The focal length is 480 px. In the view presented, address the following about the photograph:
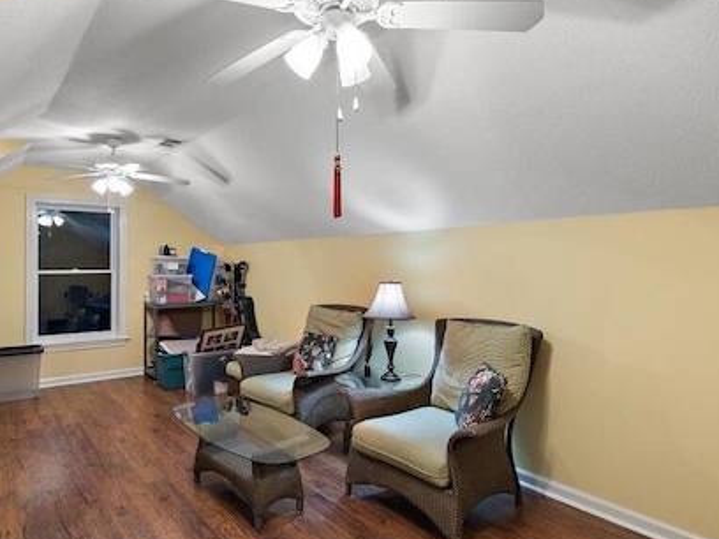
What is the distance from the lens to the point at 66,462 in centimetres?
303

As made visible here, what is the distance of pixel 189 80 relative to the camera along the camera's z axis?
2524 millimetres

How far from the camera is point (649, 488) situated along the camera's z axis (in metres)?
2.55

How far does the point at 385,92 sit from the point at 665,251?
1.57 metres

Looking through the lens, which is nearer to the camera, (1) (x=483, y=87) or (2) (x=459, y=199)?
(1) (x=483, y=87)

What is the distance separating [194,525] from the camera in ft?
7.81

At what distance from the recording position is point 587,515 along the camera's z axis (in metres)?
2.71

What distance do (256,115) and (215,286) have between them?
119 inches

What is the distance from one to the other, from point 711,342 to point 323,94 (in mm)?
2236

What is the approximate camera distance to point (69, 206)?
4.92 metres

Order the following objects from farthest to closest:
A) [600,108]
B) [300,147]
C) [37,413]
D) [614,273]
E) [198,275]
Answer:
[198,275], [37,413], [300,147], [614,273], [600,108]

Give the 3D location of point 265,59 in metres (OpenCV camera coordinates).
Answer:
(-0.34, -0.75, 1.67)

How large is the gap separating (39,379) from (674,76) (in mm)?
5530

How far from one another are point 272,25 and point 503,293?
6.82 feet

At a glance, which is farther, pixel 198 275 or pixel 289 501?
pixel 198 275

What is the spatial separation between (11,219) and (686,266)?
5.52 m

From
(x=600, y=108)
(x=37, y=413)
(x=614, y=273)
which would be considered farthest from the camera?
(x=37, y=413)

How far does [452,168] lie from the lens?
2.88 m

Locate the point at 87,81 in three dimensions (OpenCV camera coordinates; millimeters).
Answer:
(-1480, -1017, 2430)

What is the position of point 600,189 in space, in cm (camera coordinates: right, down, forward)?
(119, -41, 255)

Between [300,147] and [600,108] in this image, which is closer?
[600,108]

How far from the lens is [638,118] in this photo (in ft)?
6.91

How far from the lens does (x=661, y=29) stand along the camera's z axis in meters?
1.73
